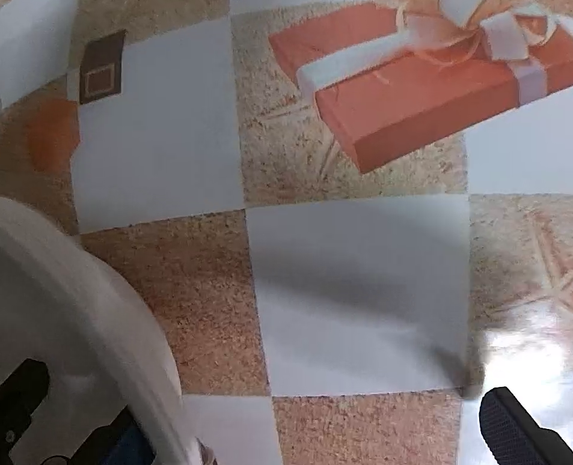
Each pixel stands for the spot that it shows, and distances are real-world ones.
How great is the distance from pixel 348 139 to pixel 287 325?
5.5 centimetres

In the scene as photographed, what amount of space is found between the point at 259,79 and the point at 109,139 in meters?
0.05

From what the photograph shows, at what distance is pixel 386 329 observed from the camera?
9.9 centimetres

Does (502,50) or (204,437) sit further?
(204,437)

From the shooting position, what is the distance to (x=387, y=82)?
3.64 inches

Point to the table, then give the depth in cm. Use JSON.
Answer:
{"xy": [362, 291], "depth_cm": 9.9}

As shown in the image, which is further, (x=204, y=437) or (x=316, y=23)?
(x=204, y=437)

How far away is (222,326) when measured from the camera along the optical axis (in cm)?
11.1

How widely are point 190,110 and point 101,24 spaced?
0.06 meters

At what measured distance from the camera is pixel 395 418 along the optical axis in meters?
0.10

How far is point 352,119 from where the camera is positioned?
0.314 feet

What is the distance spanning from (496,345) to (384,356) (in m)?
0.04

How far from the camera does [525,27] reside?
8.1cm

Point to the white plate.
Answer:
(37, 328)

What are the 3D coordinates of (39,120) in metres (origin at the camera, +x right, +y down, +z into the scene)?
(-0.097, -0.047, 0.117)

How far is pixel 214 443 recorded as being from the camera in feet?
0.39

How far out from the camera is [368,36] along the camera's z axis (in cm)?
9.1

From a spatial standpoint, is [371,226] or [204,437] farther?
[204,437]

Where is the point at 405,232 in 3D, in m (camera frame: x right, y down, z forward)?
(0.032, 0.000, 0.096)
